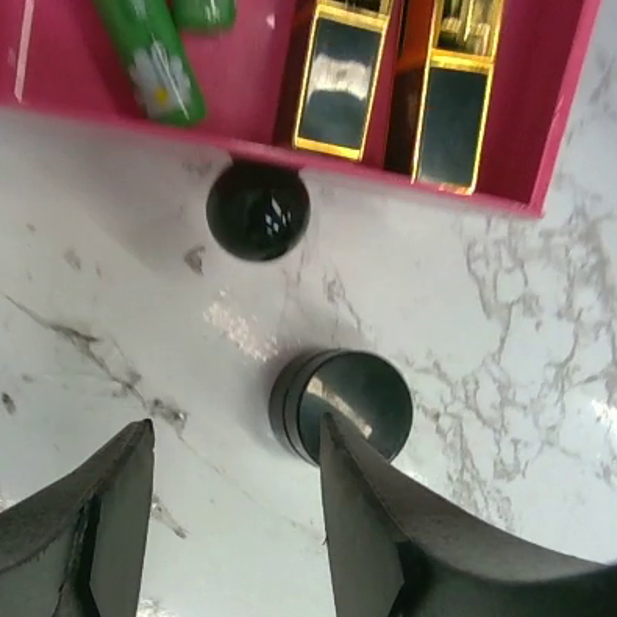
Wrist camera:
For the black knob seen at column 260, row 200 versus the green tube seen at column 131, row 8 in the camera frame, the vertical direction is down.
Horizontal move in the image needed to bring the green tube to the black knob: right.
